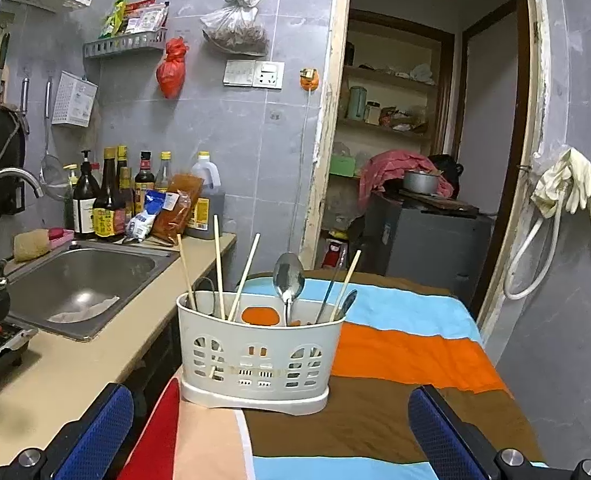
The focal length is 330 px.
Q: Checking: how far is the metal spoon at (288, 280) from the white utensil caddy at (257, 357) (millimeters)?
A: 94 millimeters.
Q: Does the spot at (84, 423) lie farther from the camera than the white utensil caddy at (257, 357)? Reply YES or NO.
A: NO.
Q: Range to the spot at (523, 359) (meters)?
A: 0.916 meters.
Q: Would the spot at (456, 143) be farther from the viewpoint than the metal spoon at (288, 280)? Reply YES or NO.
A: YES.
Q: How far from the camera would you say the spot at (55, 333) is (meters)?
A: 0.409 meters.
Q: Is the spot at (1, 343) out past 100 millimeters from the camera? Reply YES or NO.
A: YES.
